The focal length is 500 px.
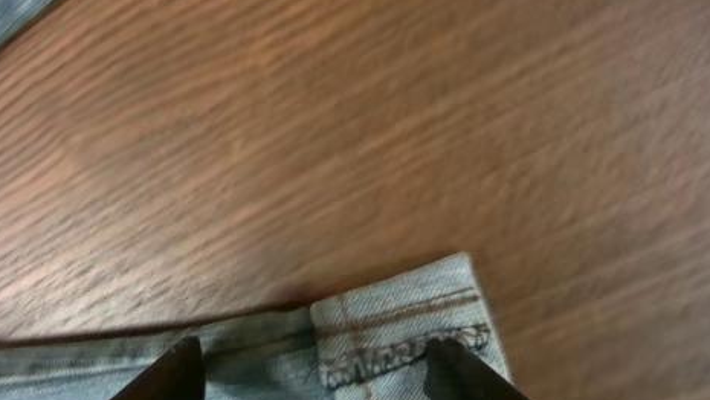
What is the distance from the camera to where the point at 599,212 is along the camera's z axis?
10.0 cm

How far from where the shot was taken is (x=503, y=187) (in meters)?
0.10

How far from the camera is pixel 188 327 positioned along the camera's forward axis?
0.375ft

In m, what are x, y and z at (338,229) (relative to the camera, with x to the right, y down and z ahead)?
(-0.004, 0.006, 0.109)

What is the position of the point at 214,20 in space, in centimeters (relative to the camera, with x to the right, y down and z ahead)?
(-3.3, -4.3, 11.4)

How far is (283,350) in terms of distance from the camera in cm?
11.0

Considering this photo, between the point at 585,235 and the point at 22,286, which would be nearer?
the point at 585,235

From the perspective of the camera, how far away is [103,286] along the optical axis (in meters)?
0.12

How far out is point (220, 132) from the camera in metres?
0.11

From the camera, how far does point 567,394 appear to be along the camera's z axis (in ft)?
0.33

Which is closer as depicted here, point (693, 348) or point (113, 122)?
point (693, 348)

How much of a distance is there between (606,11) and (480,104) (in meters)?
0.03

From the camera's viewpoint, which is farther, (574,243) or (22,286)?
(22,286)

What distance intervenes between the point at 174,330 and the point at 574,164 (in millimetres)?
95

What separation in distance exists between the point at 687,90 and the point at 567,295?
0.05 meters

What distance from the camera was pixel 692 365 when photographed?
97 mm

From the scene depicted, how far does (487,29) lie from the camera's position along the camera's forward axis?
0.342 feet

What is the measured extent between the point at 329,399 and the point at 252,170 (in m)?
0.05

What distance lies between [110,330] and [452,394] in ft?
0.27

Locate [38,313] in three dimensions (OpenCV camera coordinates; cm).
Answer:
(-8.0, 2.9, 12.1)

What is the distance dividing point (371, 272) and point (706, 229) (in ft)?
0.21
